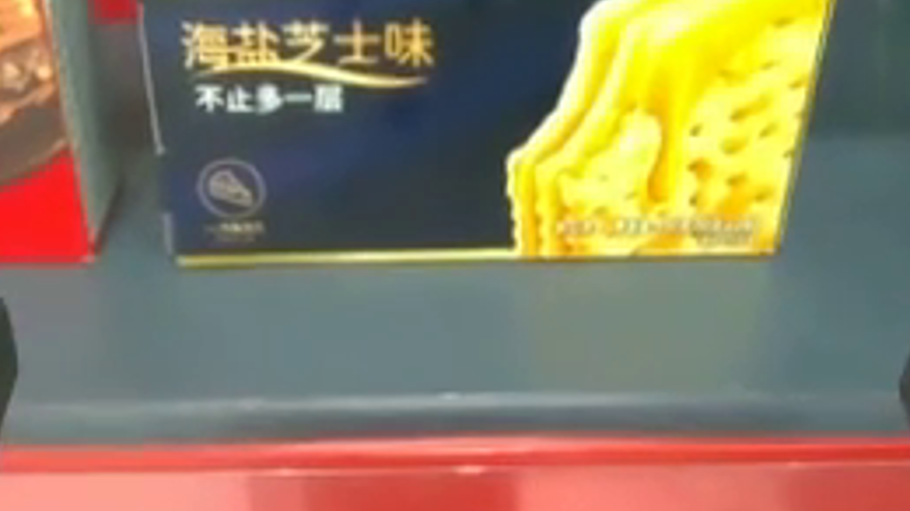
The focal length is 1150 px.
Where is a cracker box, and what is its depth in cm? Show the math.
Pixel: (495, 33)
Edges: (140, 41), (830, 26)
Apparent size = sqrt((830 - 140)**2 + (41 - 26)**2) = 690 px
True size ~ 16.0 cm
Depth = focal length * true size / apparent size = 1150 * 16.0 / 690 = 26.7 cm
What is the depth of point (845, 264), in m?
0.29
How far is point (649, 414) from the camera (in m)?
0.25
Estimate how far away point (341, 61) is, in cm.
26.6
